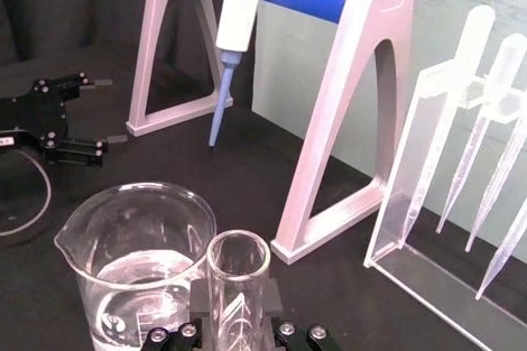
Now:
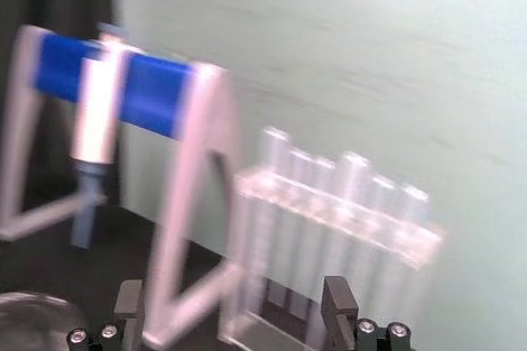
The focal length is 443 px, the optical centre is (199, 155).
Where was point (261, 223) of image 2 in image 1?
[440, 133]
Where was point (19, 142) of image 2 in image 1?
[152, 33]
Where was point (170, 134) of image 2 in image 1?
[327, 14]
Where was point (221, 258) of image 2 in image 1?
[367, 177]
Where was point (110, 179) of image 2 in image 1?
[238, 86]
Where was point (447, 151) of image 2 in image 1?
out of view
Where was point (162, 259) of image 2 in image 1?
[304, 165]
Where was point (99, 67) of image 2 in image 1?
out of view
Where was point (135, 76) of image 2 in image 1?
out of view
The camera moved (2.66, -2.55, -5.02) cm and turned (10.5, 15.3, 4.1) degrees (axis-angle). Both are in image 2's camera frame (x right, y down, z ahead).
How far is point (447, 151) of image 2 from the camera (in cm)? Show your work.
Same point in image 1: out of view, so can't triangulate
Depth ≈ 65.4 cm
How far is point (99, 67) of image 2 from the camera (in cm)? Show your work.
Same point in image 1: out of view, so can't triangulate
Depth ≈ 42.7 cm
